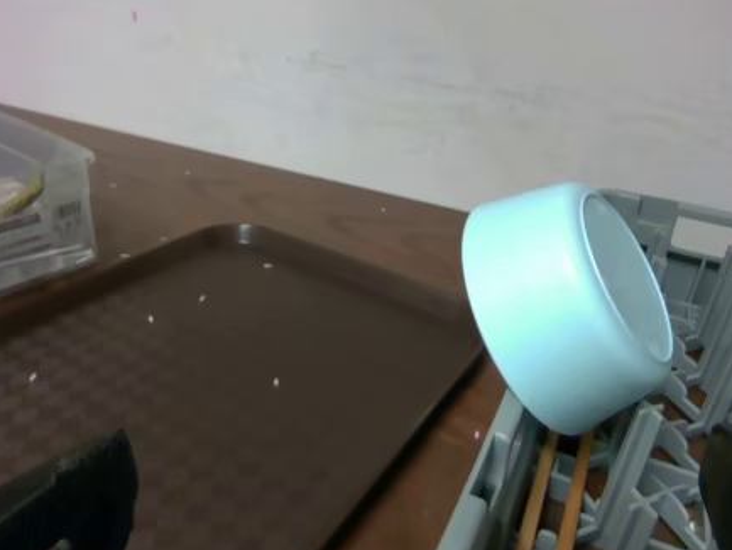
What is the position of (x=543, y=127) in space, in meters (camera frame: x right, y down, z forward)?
(0.187, -0.155, 0.559)

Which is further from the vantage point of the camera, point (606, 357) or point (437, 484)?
point (437, 484)

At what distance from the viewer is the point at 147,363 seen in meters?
0.387

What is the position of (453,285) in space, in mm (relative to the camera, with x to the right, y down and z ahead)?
(81, 9, 493)

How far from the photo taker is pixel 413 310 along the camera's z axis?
453 millimetres

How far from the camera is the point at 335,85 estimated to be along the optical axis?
656mm

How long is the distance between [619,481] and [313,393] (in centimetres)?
19.2

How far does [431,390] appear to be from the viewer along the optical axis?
1.206ft

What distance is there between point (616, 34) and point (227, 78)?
1.555 ft

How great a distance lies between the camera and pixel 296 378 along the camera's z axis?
375 mm

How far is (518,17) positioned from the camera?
52.7 centimetres

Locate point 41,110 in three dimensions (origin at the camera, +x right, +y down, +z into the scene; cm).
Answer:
(-51.3, -26.2, 92.5)

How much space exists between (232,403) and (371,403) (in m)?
0.086

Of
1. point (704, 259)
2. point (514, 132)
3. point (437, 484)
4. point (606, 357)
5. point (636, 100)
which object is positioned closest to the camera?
point (606, 357)

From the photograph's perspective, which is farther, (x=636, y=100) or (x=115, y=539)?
(x=636, y=100)

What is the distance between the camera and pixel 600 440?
306 mm

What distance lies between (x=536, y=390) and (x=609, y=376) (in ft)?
0.093

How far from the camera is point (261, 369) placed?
38.1 centimetres

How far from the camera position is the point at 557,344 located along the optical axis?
0.205m

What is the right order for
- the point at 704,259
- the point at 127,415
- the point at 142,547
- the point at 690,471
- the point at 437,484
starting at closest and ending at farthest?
the point at 690,471
the point at 142,547
the point at 437,484
the point at 127,415
the point at 704,259

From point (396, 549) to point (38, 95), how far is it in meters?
0.931

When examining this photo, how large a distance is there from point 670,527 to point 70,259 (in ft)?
1.557

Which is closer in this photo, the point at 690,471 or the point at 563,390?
the point at 690,471
